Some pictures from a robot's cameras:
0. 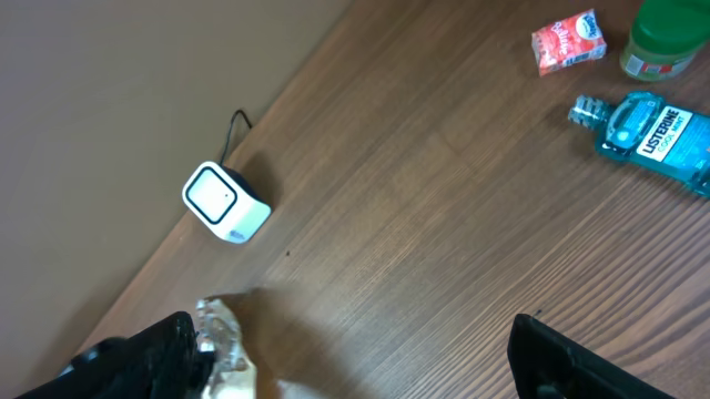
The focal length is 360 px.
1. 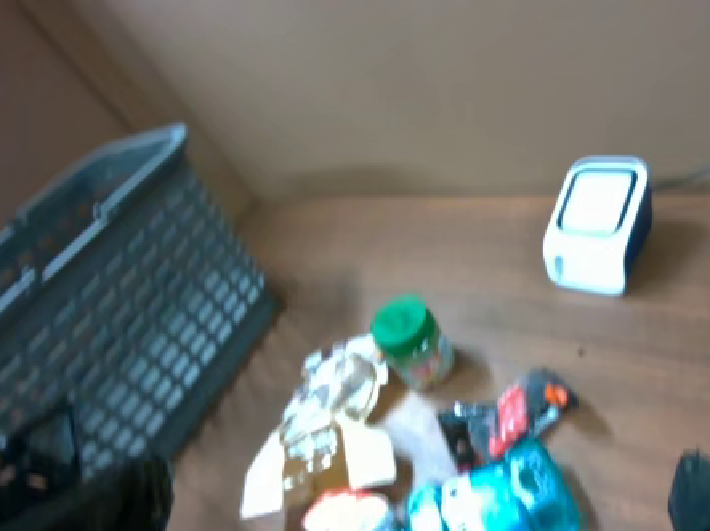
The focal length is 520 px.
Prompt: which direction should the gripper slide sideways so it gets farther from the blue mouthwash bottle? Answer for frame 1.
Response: Left

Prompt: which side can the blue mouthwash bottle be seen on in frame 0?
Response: Right

